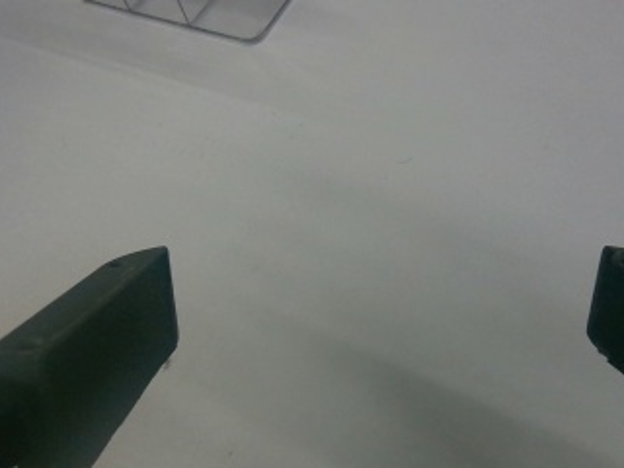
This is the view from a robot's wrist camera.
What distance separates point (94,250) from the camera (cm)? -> Around 18.2 centimetres.
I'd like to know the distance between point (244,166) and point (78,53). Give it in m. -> 0.131 metres
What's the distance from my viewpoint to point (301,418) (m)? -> Approximately 0.142 metres.
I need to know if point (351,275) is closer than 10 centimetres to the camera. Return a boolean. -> False
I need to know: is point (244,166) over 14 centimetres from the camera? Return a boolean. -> True
